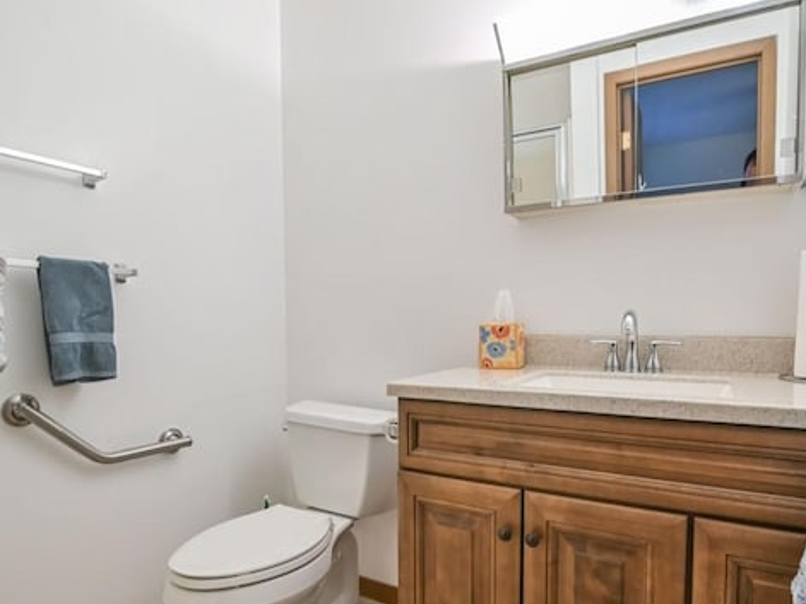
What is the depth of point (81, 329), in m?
1.374
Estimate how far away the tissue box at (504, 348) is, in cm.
155.3
